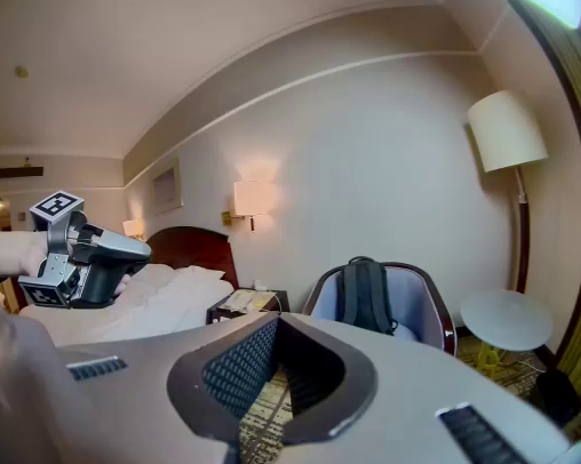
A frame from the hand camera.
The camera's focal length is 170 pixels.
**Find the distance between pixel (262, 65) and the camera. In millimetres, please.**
That's 1213mm.

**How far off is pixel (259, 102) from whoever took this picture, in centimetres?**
Close to 128.7cm.

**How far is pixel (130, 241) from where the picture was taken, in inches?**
Estimated at 7.0in.

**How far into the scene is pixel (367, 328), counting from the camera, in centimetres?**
About 89.8cm.

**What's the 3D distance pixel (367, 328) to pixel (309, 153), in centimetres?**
Estimated: 122.6cm.

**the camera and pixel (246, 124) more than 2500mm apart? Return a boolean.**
false

